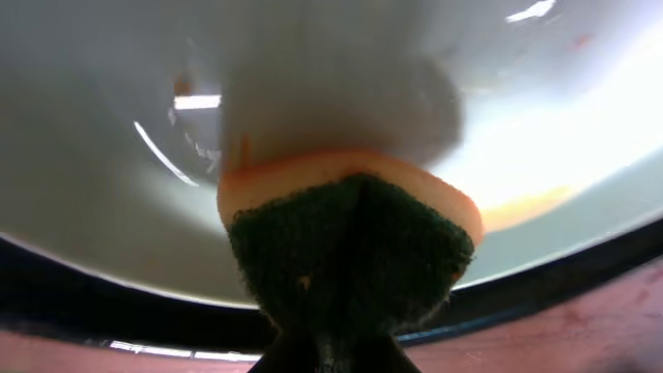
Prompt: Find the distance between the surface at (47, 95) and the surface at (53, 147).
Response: ~1.5 cm

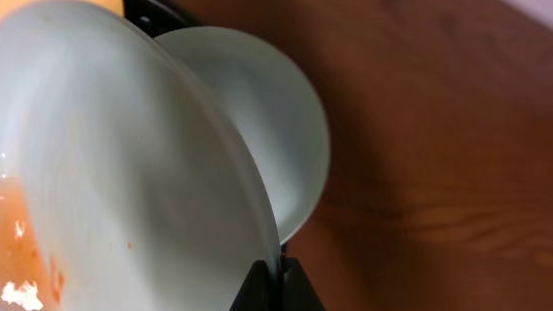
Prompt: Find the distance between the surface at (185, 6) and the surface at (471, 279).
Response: ~42.6 cm

